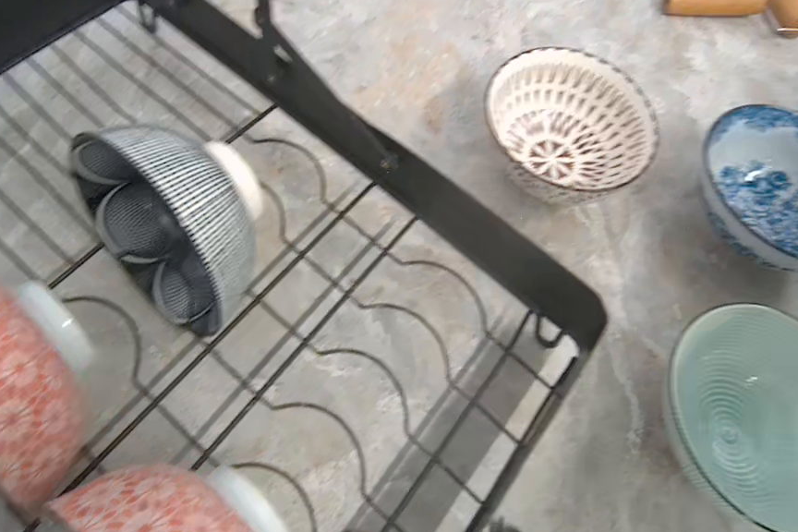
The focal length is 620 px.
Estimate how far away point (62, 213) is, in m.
0.377
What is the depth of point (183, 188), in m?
0.272
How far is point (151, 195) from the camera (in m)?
0.348
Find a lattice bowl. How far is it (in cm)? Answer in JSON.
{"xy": [572, 118], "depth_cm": 45.2}
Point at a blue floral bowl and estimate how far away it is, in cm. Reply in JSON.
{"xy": [793, 203], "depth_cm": 44.3}
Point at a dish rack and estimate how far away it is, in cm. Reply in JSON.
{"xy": [381, 384], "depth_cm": 35.1}
